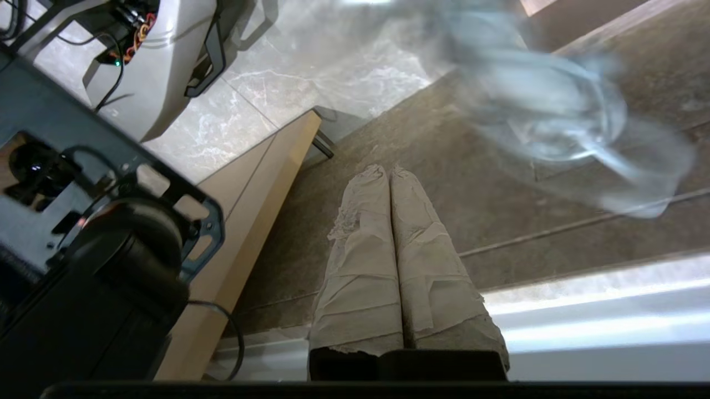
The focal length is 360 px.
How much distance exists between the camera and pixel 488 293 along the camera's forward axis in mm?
411

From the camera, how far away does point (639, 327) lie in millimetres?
349

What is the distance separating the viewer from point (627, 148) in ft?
1.340

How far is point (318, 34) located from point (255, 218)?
446mm

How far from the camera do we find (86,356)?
0.219m

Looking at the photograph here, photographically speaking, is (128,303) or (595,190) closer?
(128,303)

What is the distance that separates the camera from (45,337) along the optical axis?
20.8 centimetres

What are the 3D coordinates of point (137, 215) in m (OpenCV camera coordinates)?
(-0.188, 0.014, 0.301)

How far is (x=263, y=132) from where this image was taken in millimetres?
1074

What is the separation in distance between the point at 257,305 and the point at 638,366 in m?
0.650

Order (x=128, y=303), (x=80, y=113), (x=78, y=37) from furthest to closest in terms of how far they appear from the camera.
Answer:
(x=78, y=37)
(x=80, y=113)
(x=128, y=303)

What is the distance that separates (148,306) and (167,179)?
0.157 meters

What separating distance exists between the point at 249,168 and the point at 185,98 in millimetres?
268

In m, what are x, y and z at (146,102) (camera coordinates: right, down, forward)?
(-0.454, -0.210, 0.759)

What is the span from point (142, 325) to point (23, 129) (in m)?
0.214

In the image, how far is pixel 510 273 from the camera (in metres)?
0.410

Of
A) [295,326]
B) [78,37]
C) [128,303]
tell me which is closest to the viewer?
[128,303]

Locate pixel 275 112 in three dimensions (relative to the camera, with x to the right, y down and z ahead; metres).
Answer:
(-0.233, -0.248, 1.015)

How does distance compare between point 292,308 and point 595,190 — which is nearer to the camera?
point 595,190

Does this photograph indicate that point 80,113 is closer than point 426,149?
Yes

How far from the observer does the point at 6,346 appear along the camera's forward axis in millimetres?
197

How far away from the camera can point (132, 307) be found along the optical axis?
241mm

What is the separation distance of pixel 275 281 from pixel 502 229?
503 millimetres
